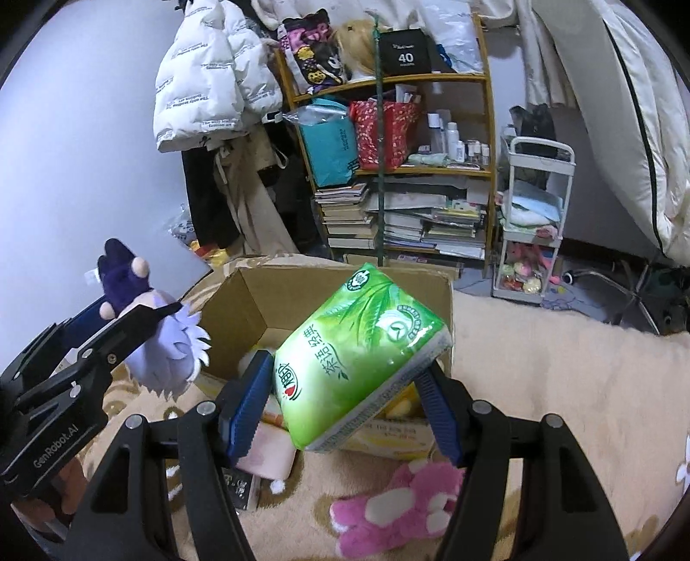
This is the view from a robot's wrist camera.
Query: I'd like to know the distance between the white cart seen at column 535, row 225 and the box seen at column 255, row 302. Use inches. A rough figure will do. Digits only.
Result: 29
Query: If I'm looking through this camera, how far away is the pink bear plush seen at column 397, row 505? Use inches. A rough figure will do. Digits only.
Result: 6
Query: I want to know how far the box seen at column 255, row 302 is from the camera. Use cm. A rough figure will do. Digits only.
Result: 34
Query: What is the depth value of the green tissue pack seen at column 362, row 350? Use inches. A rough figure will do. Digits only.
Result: 4
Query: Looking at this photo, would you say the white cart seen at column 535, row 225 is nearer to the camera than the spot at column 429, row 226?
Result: Yes.
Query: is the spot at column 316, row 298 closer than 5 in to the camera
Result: No.
